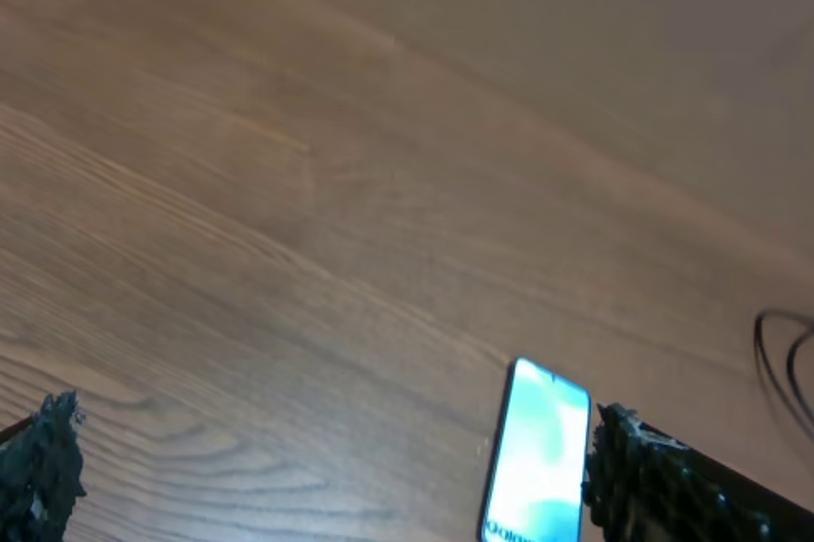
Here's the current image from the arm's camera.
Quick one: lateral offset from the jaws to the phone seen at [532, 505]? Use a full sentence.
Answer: Measured left/right from the fingertips, the phone seen at [532, 505] sits 5.5 in right.
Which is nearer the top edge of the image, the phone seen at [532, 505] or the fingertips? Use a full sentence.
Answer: The fingertips are nearer the top of the image than the phone seen at [532, 505].
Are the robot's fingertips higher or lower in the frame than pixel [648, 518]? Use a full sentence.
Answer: The robot's fingertips are higher in the frame.
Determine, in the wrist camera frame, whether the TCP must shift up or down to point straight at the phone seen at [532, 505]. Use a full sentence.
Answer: As shown by the wrist cam, the gripper reaches the phone seen at [532, 505] in aim by moving down.
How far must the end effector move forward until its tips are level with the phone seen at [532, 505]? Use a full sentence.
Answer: Only counting the approach direction, the phone seen at [532, 505] is forward of the fingertip plane by 8.1 in.
